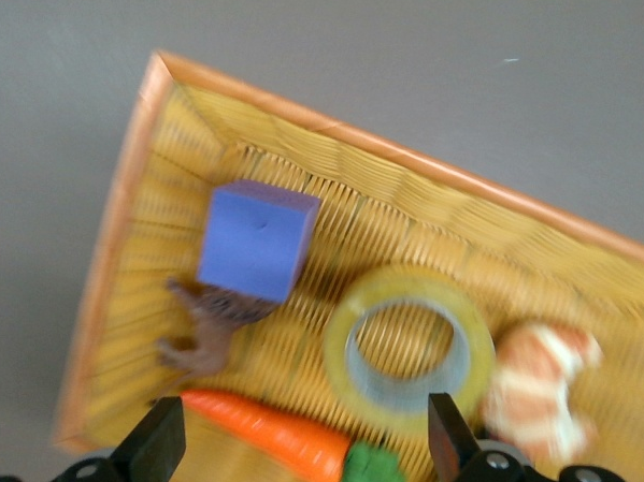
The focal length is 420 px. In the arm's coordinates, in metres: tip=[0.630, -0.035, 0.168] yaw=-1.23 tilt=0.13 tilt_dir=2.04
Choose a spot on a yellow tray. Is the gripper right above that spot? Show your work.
Yellow tray: pixel (527, 259)
Where the gripper would land: (338, 316)
Error right in the image: about 0.130 m
Error up in the image: about 0.034 m
Image right, in the arm's axes = (cos(yaw), sin(yaw)) = (cos(-1.23), sin(-1.23)) = (0.334, -0.942)
Image up, in the arm's axes = (-sin(yaw), cos(yaw)) = (0.942, 0.334)
Move = error right * image right + error up * image up = 0.130 * (0.334, -0.942) + 0.034 * (0.942, 0.334) = (0.075, -0.111) m
New position = tip + move = (0.630, -0.035) + (0.075, -0.111) = (0.705, -0.146) m
Length of the move = sqrt(0.075^2 + (-0.111)^2) = 0.134 m
Lined up (within 0.02 m)? 0.134 >= 0.02, so no
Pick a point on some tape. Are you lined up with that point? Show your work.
Tape: pixel (390, 403)
Where the gripper would land: (338, 316)
Error right in the image: about 0.035 m
Error up in the image: about -0.068 m
Image right, in the arm's axes = (cos(yaw), sin(yaw)) = (cos(-1.23), sin(-1.23)) = (0.334, -0.942)
Image up, in the arm's axes = (-sin(yaw), cos(yaw)) = (0.942, 0.334)
Move = error right * image right + error up * image up = 0.035 * (0.334, -0.942) + (-0.068) * (0.942, 0.334) = (-0.052, -0.056) m
New position = tip + move = (0.630, -0.035) + (-0.052, -0.056) = (0.578, -0.091) m
Length of the move = sqrt((-0.052)^2 + (-0.056)^2) = 0.076 m
Lined up (within 0.02 m)? 0.076 >= 0.02, so no
